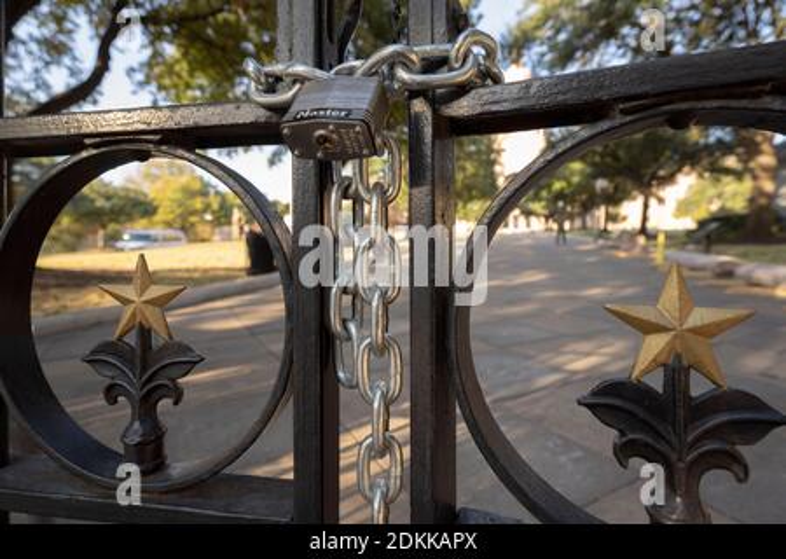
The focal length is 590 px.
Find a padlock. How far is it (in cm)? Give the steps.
Position in the image: (337, 119)
Edge pixels: (283, 137), (388, 102)
Apparent span = √((388 − 283)² + (137 − 102)²) = 111 px
Actual span ≈ 5.0 cm
Depth = focal length × actual span ÷ apparent span = 590 × 5.0 ÷ 111 = 26.6 cm
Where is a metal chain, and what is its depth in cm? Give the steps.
Position in the image: (376, 236)
Edge pixels: (372, 519), (386, 48)
Apparent span = √((386 − 372)² + (519 − 48)²) = 471 px
Actual span ≈ 22.8 cm
Depth = focal length × actual span ÷ apparent span = 590 × 22.8 ÷ 471 = 28.6 cm
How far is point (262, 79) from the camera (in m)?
0.29
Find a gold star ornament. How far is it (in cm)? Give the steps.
Position in the image: (678, 331)
Edge pixels: (606, 310), (750, 317)
Apparent span = √((750 − 606)² + (317 − 310)²) = 144 px
Actual span ≈ 7.0 cm
Depth = focal length × actual span ÷ apparent span = 590 × 7.0 ÷ 144 = 28.7 cm
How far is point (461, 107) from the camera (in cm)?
29.3
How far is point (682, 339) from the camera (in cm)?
28.4
